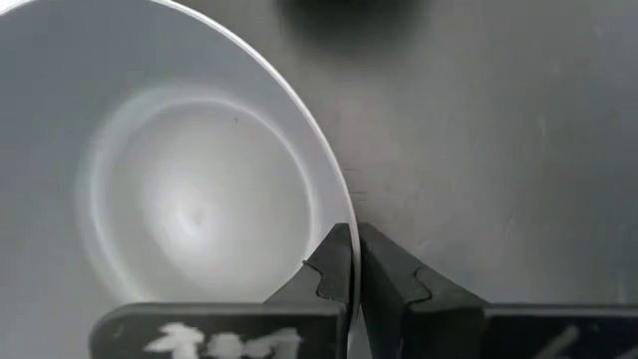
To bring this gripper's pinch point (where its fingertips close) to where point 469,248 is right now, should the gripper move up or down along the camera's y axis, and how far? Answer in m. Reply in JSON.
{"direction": "down", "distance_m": 0.023}

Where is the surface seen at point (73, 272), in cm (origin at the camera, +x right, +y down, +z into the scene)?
(-11.4, 4.2, 14.7)

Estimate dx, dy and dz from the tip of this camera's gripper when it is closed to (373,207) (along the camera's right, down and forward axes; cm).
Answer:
(2.4, -0.1, 10.1)

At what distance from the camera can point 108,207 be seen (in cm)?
15.1

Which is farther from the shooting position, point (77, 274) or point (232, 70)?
point (77, 274)

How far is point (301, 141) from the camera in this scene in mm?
123

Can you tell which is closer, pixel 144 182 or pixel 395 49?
pixel 144 182

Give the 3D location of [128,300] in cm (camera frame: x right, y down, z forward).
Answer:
(-9.4, 5.8, 15.6)

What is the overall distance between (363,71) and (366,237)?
0.547 feet

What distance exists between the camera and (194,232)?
14.8cm

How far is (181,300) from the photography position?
154 millimetres

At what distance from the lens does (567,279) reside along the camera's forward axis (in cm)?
18.6

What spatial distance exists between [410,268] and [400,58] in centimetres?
19.0

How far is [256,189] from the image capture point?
13.8cm

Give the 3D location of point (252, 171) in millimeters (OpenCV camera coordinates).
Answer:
(-29, -4, 137)

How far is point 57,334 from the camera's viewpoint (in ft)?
0.461

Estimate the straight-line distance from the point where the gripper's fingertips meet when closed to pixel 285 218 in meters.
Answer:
0.039

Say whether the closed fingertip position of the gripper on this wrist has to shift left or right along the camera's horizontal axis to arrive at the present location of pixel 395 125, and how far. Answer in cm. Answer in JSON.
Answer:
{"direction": "right", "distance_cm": 4.0}

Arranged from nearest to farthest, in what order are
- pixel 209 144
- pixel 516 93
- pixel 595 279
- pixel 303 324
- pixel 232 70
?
pixel 303 324 < pixel 232 70 < pixel 209 144 < pixel 595 279 < pixel 516 93

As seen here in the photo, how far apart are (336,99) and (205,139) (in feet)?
0.379

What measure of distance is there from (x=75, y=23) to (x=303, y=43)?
0.506 feet

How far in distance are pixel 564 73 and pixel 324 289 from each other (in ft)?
0.762

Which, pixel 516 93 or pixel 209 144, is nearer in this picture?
pixel 209 144

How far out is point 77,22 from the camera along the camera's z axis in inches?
4.38

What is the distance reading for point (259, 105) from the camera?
125mm

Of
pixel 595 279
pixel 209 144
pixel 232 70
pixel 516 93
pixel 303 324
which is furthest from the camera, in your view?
pixel 516 93

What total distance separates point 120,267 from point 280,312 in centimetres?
15.5
